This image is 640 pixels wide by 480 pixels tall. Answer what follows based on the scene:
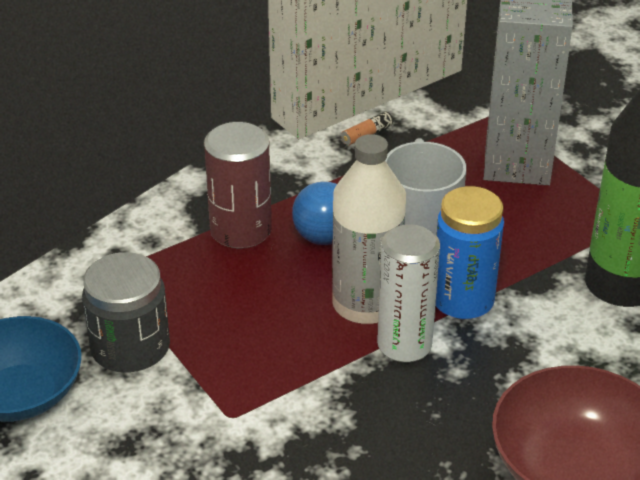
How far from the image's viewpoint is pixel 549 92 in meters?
1.403

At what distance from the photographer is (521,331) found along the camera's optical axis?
1302 mm

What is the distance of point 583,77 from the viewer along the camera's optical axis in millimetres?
1651

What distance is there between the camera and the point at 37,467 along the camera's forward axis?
1169 mm

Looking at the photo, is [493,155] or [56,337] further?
[493,155]

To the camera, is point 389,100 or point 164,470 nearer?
point 164,470

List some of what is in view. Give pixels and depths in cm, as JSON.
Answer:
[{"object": "box", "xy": [527, 89], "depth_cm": 140.4}, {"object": "ball", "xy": [315, 213], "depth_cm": 135.8}]

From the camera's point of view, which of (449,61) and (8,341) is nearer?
(8,341)

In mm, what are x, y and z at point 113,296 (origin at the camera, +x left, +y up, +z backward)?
(187, -51, -1200)

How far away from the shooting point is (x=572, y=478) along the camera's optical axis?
115.5cm

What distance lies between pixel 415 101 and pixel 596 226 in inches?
14.82

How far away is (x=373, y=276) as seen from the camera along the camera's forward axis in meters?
1.270

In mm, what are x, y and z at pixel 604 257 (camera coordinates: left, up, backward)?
(-281, -17, -1305)

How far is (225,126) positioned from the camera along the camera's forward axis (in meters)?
1.357

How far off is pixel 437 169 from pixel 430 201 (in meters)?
0.082

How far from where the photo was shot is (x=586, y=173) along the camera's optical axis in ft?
4.919

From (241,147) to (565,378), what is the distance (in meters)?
0.394

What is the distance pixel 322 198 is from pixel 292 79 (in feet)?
0.667
